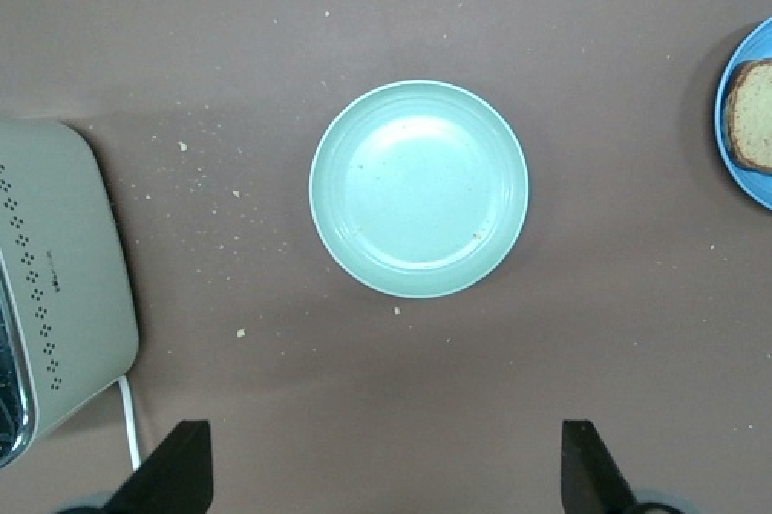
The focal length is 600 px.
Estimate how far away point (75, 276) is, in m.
0.463
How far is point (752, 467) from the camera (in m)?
0.601
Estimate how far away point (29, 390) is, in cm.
39.6
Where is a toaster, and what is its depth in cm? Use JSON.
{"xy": [34, 331], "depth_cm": 40.5}
